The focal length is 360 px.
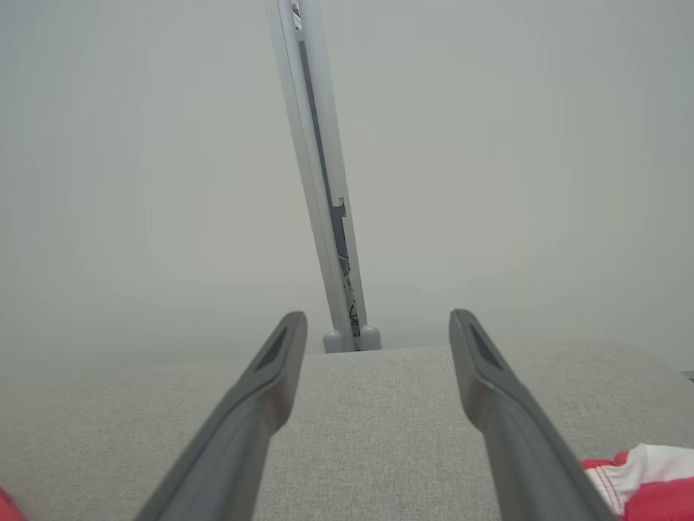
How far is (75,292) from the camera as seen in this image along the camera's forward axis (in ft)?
2.483

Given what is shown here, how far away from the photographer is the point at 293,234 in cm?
66.7

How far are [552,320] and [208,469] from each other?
725 mm

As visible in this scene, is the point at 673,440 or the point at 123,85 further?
the point at 123,85

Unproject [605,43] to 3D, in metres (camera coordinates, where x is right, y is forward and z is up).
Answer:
(0.375, 0.503, 0.316)

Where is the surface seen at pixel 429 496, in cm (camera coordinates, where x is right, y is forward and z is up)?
(5.5, 22.5, -15.9)

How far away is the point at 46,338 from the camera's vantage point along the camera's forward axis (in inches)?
31.58

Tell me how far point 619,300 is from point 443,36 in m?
0.546

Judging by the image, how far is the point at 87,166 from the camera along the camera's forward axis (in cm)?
67.1

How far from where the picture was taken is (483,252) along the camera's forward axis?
2.060ft

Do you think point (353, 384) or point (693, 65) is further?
point (693, 65)

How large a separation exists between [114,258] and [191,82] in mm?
366

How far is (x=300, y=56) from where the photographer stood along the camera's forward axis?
0.583 metres

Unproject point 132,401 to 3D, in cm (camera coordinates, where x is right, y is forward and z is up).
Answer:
(-23.3, 38.9, -15.3)

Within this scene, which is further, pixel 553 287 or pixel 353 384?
pixel 553 287

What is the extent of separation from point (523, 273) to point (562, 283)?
0.074 metres

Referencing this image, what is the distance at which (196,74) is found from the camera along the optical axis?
60.3 cm

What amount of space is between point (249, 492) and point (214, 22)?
0.677 meters

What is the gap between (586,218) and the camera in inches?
22.85

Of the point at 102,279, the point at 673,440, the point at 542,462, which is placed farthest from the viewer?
the point at 102,279

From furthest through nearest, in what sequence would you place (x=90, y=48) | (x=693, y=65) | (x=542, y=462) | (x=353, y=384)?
(x=90, y=48) > (x=693, y=65) > (x=353, y=384) > (x=542, y=462)

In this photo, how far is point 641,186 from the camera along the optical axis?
55.1 centimetres

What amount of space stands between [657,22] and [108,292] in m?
1.046
